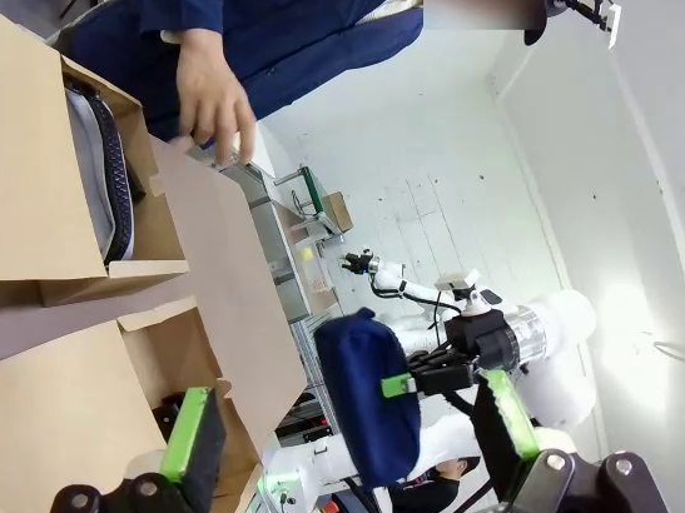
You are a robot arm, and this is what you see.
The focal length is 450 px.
Checking pixel (x=496, y=362) against pixel (x=586, y=437), the one with less depth is pixel (x=496, y=362).
Seen from the camera, of pixel (x=638, y=432) and pixel (x=256, y=456) the further one is pixel (x=638, y=432).
The depth at pixel (x=497, y=159) is three hundred thirty-one centimetres.
The depth at pixel (x=656, y=53) is one hundred fifty-four centimetres.
Pixel (x=496, y=362) lies at a distance from pixel (x=497, y=159) of about three hundred seven centimetres.
The distance from the camera to pixel (x=247, y=239) is one hundred thirteen centimetres.
The real-world distance between pixel (x=586, y=437) and pixel (x=638, y=432) is approximately fifty-six centimetres.
